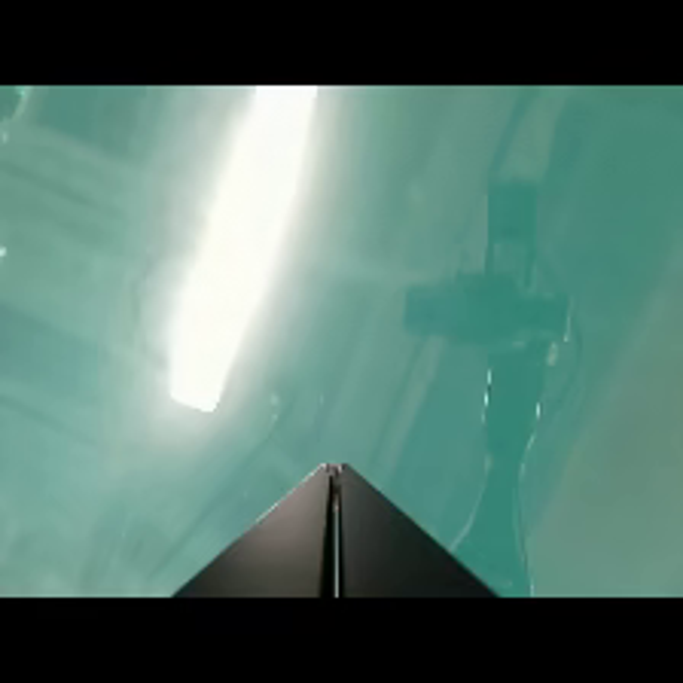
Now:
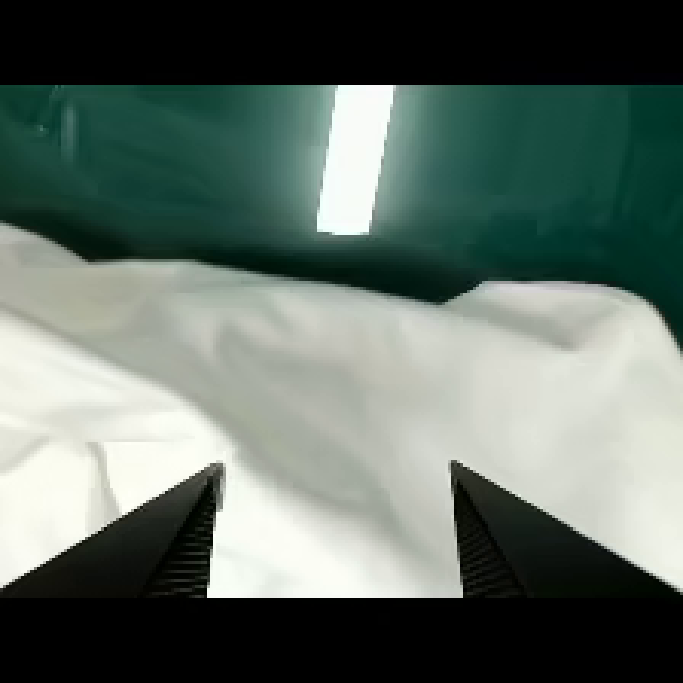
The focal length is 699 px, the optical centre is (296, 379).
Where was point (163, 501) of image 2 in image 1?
on the gripper
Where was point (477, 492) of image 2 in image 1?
on the gripper
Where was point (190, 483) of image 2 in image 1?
on the gripper
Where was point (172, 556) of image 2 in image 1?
on the gripper
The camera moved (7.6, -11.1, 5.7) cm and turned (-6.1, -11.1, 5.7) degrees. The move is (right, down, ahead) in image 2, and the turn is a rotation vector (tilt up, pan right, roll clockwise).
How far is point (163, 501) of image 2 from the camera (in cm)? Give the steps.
In image 1: it moves with the camera, so can't triangulate
Depth by eye ≈ 14.2 cm
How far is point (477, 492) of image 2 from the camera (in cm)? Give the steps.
In image 1: it moves with the camera, so can't triangulate
Depth by eye ≈ 14.9 cm
